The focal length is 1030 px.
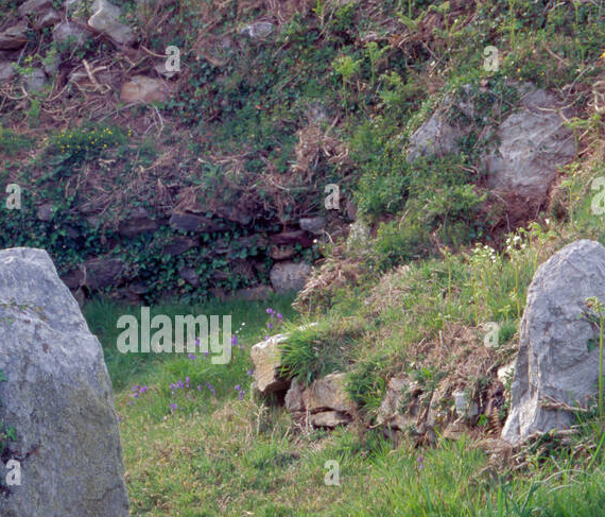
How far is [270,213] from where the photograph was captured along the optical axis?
11530 mm

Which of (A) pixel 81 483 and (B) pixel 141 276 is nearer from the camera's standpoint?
(A) pixel 81 483

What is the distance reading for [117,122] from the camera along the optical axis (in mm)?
12296

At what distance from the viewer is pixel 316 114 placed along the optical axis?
11896 mm

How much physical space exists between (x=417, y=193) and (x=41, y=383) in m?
5.25

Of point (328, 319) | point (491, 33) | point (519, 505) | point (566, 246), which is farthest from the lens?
point (491, 33)

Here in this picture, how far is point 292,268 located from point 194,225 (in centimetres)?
117

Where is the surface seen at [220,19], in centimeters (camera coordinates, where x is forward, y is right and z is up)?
(1273, -101, 282)

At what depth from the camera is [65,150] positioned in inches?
466

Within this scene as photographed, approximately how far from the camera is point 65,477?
20.1 ft

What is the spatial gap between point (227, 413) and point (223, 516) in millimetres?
1497

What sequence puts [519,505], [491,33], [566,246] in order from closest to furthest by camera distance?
[519,505] < [566,246] < [491,33]

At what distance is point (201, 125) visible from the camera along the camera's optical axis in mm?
12286

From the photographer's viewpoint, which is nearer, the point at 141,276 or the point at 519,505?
the point at 519,505

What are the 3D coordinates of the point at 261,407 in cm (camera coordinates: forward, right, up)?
(873, -34, -126)

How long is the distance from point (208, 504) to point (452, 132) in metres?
4.86

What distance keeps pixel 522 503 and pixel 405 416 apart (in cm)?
202

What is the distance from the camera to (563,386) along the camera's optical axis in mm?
6239

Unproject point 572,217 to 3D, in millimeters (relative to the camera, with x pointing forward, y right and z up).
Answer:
(8886, 2179, 311)

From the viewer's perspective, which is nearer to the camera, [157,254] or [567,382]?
[567,382]

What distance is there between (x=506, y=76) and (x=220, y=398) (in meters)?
4.35

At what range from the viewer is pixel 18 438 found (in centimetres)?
602

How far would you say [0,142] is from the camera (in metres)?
11.9
